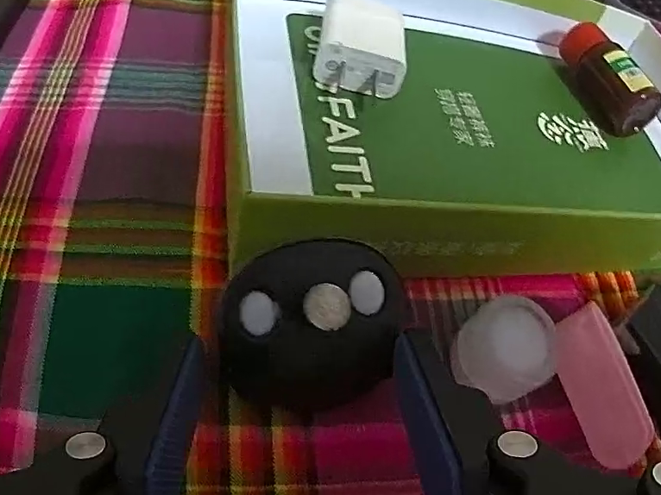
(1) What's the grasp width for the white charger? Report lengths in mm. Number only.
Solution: 32
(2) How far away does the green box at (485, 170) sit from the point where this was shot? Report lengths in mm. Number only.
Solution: 185
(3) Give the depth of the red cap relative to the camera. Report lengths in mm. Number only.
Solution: 223
